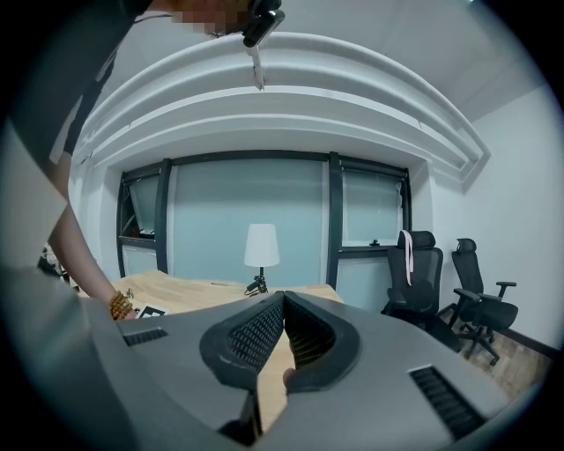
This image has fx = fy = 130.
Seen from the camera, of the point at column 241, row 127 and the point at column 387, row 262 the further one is the point at column 387, row 262.
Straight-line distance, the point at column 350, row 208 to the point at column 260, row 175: 85.8 cm.
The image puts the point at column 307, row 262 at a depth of 114.2 cm.
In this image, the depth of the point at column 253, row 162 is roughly 110.7 cm.
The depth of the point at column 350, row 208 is 113.9 cm.
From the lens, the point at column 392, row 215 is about 115.5 cm away.
